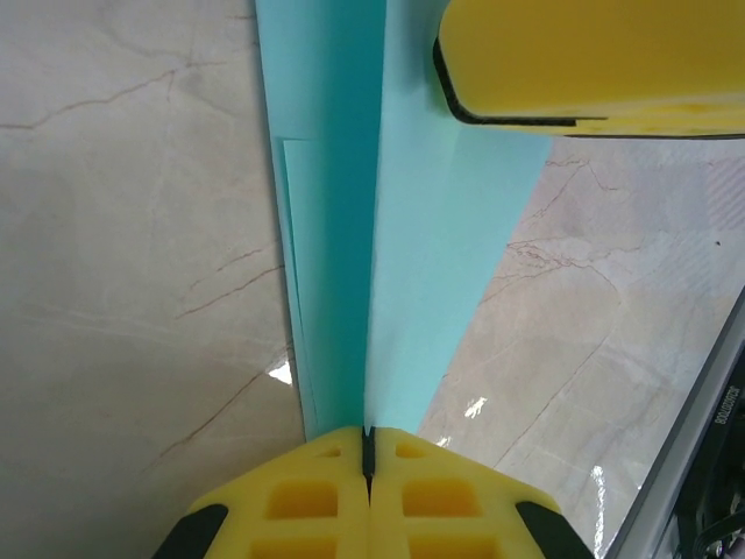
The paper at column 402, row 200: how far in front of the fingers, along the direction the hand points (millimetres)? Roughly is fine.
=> 30 millimeters
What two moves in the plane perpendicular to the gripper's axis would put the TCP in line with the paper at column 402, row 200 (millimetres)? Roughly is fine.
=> 7 millimeters right / 44 millimeters up
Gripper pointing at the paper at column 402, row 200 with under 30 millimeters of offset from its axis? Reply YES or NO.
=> NO
